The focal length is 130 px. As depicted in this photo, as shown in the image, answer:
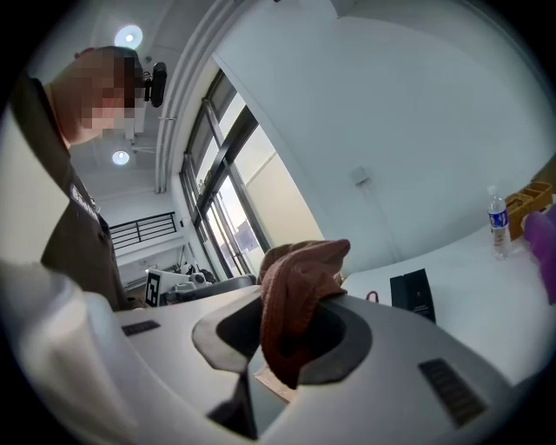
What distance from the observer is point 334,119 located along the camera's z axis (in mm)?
615

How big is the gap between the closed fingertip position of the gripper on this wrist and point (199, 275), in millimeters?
172

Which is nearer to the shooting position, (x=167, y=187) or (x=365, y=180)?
(x=365, y=180)

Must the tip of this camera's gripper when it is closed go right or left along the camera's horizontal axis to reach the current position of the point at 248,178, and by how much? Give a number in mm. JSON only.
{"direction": "left", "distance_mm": 425}

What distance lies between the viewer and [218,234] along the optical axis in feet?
7.958

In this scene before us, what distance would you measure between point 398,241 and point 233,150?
203.0 centimetres

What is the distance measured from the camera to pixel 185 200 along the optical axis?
3349 mm

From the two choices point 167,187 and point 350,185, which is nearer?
point 350,185

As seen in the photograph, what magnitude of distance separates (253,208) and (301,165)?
1002mm

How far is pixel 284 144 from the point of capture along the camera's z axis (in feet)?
2.791

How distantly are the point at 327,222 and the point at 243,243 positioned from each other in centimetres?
149.0

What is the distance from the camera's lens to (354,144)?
1.957 feet

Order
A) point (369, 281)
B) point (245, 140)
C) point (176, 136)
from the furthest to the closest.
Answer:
1. point (176, 136)
2. point (245, 140)
3. point (369, 281)

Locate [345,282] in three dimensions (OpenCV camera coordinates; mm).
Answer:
(358, 337, 646)

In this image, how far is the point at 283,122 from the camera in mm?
822

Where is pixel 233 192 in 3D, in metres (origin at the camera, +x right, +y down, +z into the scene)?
(-0.703, -0.439, 1.862)

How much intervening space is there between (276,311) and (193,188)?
365.2 cm

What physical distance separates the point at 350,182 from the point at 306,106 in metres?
0.580

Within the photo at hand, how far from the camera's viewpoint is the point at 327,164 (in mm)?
721

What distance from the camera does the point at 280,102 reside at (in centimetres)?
78.8

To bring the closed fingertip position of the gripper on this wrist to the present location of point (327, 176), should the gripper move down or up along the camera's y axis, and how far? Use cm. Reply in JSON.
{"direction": "up", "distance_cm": 32.4}

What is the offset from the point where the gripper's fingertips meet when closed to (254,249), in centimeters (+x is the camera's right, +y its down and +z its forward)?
(-35.4, 32.8, 170.3)

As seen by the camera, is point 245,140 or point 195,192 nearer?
point 245,140

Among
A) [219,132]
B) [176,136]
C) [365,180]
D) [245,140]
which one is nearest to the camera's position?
[365,180]

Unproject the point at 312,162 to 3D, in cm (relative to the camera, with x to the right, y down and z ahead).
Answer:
(20.1, -38.0, 77.7)

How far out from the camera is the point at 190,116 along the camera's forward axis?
7.155 ft

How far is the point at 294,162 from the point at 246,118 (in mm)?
1079
